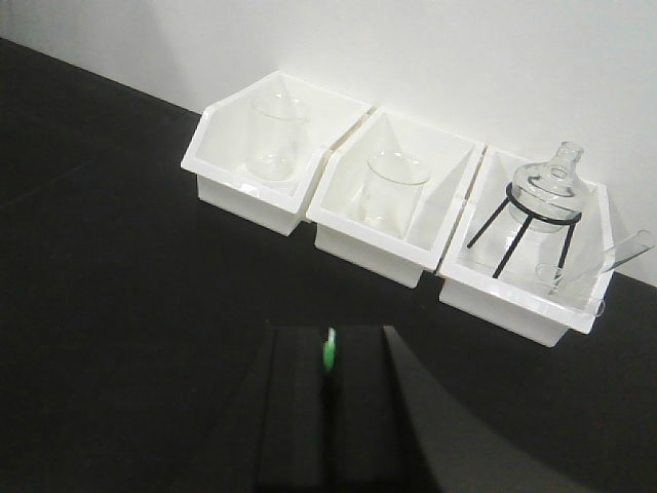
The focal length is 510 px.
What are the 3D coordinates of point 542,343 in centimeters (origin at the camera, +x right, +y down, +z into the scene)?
(22.9, 12.2, 54.9)

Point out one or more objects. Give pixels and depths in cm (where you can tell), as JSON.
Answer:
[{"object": "green spoon", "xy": [329, 355], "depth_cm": 11.2}, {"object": "black tripod", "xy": [517, 234]}, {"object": "leaning test tube", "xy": [616, 258], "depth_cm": 47.6}, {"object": "round flask", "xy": [549, 185], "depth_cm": 52.6}, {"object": "beaker", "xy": [278, 135]}]

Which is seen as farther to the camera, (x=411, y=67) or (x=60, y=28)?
(x=60, y=28)

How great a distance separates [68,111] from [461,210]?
58.3 centimetres

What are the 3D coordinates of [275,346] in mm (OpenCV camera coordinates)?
(-12, 26, 113)

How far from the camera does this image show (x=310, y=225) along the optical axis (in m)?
0.639

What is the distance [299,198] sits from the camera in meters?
0.561

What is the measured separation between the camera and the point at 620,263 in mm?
470

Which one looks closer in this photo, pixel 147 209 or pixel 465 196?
pixel 465 196

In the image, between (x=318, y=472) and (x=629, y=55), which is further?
(x=629, y=55)

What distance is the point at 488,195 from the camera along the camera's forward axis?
642 mm

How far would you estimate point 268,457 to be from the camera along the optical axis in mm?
75

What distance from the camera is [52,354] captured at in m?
0.424

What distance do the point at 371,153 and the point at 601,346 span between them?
1.151ft

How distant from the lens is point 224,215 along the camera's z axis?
0.623m

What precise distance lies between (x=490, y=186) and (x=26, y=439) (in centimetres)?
54.6

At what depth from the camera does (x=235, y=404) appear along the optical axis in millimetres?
90

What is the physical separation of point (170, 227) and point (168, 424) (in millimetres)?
249
